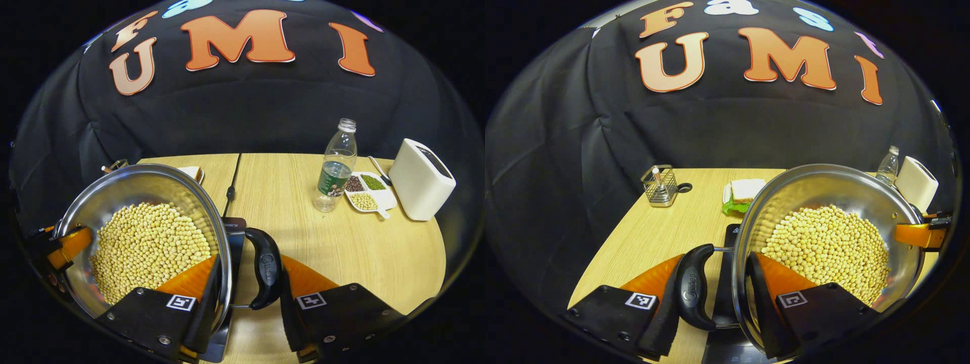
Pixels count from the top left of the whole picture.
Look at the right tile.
### If you measured from the camera, how much farther would pixel [717, 162] be than the sandwich at [744, 192]? No need to be exact.
approximately 219 millimeters

### Who is nearer to the camera, pixel [662, 197] or pixel [781, 225]?
pixel [781, 225]

### How far away does the steel pot at [825, 187] sit from the point where this was shot? No need to be exact.
approximately 204 millimeters

### Check which of pixel [609, 269] and pixel [604, 235] is farther from the camera.
pixel [604, 235]

